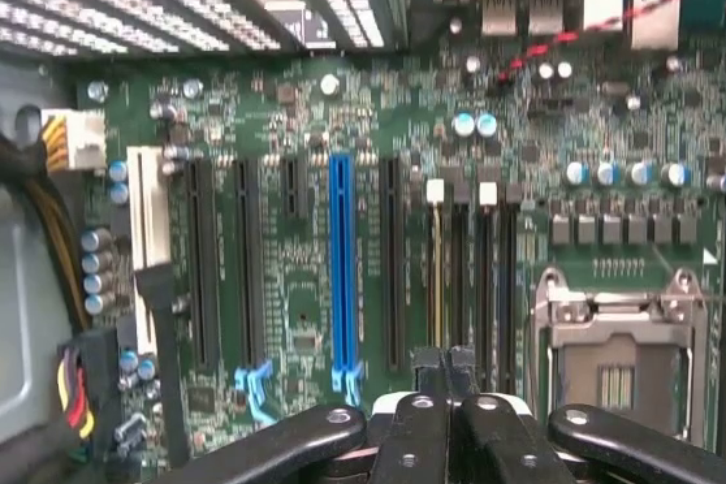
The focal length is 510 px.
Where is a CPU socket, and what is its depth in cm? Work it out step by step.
Position in the image: (619, 370)
Edge pixels: (535, 354), (704, 356)
Size in pixels = √((704 - 535)² + (356 - 354)²) = 169 px
Actual size ≈ 7.3 cm
Distance from the camera = focal length · actual size / size in pixels = 510 · 7.3 / 169 = 22.0 cm
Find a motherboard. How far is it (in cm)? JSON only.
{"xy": [310, 315], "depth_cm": 22.5}
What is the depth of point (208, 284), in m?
0.222
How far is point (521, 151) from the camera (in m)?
0.216
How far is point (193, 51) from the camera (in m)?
0.206
